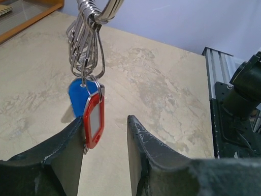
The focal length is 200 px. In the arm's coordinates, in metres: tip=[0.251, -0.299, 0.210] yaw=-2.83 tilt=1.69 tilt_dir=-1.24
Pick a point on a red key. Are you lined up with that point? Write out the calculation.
Red key: at (94, 118)
Spot straight below the gripper: (104, 130)
Gap right in the picture ≈ -0.009 m
Gap up in the picture ≈ -0.002 m
Picture right, in the arm's axes = (cos(yaw), sin(yaw)) = (cos(-2.83), sin(-2.83)) = (-0.952, -0.307)
Picture up, in the arm's axes = (-sin(yaw), cos(yaw)) = (0.307, -0.952)
Move = gap right * picture right + gap up * picture up = -0.009 * (-0.952, -0.307) + (-0.002) * (0.307, -0.952) = (0.008, 0.005) m
Goal = tip + move = (0.251, -0.299) + (0.008, 0.005) = (0.259, -0.294) m
Distance to move = sqrt(0.008^2 + 0.005^2) = 0.009 m
Lined up (within 0.02 m)? 0.009 < 0.02, so yes
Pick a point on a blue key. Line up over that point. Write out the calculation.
Blue key: at (76, 99)
Spot straight below the gripper: (104, 130)
Gap right in the picture ≈ -0.023 m
Gap up in the picture ≈ 0.009 m
Picture right, in the arm's axes = (cos(yaw), sin(yaw)) = (cos(-2.83), sin(-2.83)) = (-0.952, -0.307)
Picture up, in the arm's axes = (-sin(yaw), cos(yaw)) = (0.307, -0.952)
Move = gap right * picture right + gap up * picture up = -0.023 * (-0.952, -0.307) + 0.009 * (0.307, -0.952) = (0.025, -0.002) m
Goal = tip + move = (0.251, -0.299) + (0.025, -0.002) = (0.276, -0.301) m
Distance to move = sqrt(0.025^2 + (-0.002)^2) = 0.025 m
Already lined up (within 0.02 m)? 0.025 >= 0.02, so no
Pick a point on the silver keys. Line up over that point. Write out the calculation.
Silver keys: at (85, 39)
Spot straight below the gripper: (104, 130)
Gap right in the picture ≈ -0.020 m
Gap up in the picture ≈ 0.019 m
Picture right, in the arm's axes = (cos(yaw), sin(yaw)) = (cos(-2.83), sin(-2.83)) = (-0.952, -0.307)
Picture up, in the arm's axes = (-sin(yaw), cos(yaw)) = (0.307, -0.952)
Move = gap right * picture right + gap up * picture up = -0.020 * (-0.952, -0.307) + 0.019 * (0.307, -0.952) = (0.025, -0.012) m
Goal = tip + move = (0.251, -0.299) + (0.025, -0.012) = (0.276, -0.311) m
Distance to move = sqrt(0.025^2 + (-0.012)^2) = 0.028 m
Already lined up (within 0.02 m)? 0.028 >= 0.02, so no
